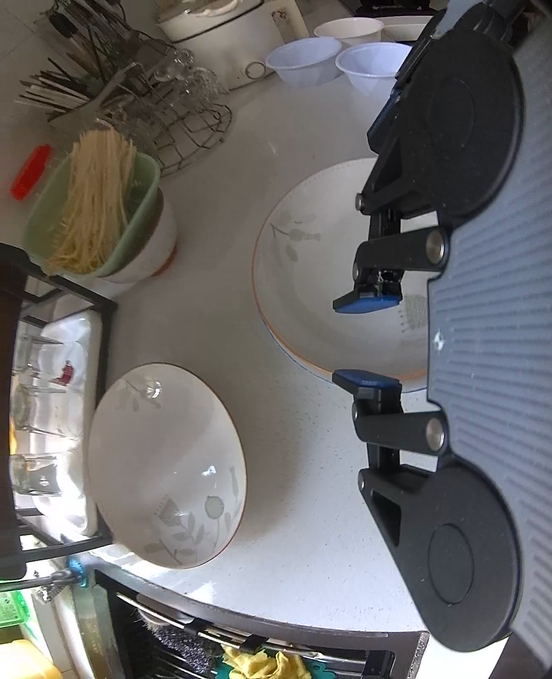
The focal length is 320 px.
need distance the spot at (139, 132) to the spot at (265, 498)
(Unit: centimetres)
47.6
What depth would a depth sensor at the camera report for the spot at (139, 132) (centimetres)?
35.7
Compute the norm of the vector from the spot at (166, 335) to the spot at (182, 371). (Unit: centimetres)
8.0
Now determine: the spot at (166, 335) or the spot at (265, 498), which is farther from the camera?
spot at (166, 335)
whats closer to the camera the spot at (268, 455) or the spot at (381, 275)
spot at (381, 275)
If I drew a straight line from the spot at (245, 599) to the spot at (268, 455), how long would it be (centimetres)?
14.5
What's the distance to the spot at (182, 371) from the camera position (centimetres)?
25.7
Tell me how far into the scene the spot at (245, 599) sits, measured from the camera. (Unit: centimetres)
21.6
